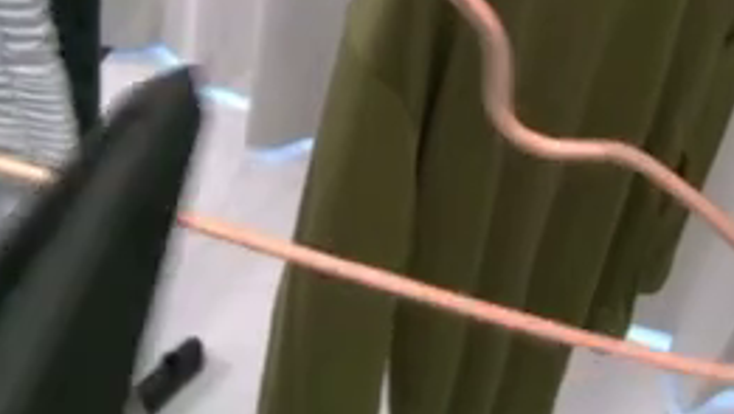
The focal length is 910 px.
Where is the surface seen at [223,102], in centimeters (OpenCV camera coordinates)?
(-26.8, -19.9, 173.7)

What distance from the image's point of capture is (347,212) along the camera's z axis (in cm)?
40.4

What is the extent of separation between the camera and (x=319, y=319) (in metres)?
0.418

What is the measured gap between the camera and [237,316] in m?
1.393

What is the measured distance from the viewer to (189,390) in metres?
1.285

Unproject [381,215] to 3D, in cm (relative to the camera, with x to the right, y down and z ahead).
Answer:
(0.7, 0.3, 40.8)

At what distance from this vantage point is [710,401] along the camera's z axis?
4.469 feet

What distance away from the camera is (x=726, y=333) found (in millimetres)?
1266

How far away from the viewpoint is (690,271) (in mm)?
1330

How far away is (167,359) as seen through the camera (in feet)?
4.175

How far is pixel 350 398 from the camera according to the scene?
439 mm

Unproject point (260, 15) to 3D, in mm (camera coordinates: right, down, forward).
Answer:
(-175, -317, 1500)

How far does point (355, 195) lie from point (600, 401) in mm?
1091
